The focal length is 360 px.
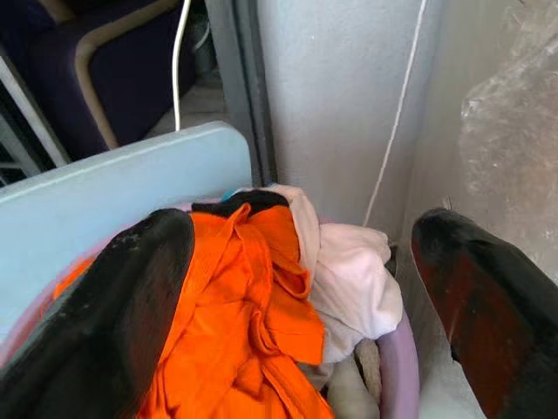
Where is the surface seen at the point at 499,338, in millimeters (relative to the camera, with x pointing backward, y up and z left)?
(-67, -25, -41)

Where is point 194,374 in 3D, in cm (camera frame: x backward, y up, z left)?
(-21.7, -10.2, 5.5)

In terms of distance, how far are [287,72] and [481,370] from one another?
2.499ft

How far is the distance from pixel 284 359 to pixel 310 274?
0.08 m

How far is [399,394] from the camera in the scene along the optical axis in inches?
9.63

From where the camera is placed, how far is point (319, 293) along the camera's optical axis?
301 mm

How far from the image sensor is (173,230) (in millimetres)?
88

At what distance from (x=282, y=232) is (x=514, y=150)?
17.9 centimetres

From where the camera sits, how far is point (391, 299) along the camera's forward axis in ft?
0.93

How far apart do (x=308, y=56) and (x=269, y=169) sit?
28.6 centimetres

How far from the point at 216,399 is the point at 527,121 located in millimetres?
233

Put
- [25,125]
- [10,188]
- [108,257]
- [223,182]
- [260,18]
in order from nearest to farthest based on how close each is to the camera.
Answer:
[108,257] → [10,188] → [223,182] → [260,18] → [25,125]

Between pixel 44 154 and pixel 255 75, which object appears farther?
pixel 44 154

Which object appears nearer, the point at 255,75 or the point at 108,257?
the point at 108,257

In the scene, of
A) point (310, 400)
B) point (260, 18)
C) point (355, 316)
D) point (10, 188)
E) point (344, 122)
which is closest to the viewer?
point (310, 400)

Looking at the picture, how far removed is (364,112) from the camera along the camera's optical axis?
78.2cm

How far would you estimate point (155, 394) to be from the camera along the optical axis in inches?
8.47

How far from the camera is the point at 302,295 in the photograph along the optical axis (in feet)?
0.88

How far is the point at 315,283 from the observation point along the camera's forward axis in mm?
305

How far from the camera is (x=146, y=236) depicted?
0.253 ft

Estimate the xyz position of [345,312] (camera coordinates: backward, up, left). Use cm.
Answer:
(-29.0, -8.5, -5.0)

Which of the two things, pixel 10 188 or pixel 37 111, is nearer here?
pixel 10 188

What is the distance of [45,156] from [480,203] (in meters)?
1.32
